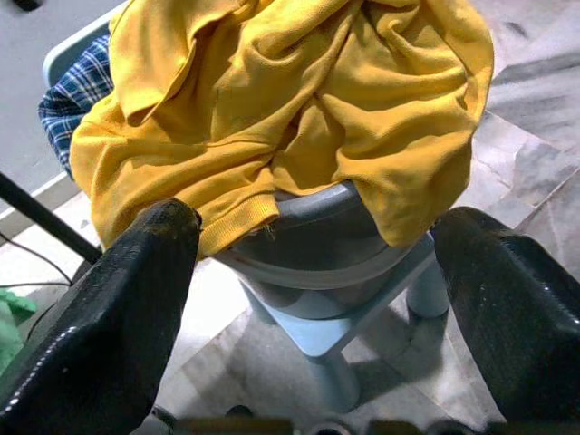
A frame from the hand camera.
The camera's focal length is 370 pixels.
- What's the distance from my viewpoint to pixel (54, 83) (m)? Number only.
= 0.377
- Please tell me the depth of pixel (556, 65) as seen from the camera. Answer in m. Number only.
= 1.075
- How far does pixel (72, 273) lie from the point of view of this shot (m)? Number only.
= 1.039
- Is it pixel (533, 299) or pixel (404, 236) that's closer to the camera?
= pixel (533, 299)
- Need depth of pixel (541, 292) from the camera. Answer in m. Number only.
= 0.063
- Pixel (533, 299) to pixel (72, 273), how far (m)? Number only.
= 1.186
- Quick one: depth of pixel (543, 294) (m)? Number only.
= 0.063
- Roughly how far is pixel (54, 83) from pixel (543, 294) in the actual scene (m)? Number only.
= 0.448
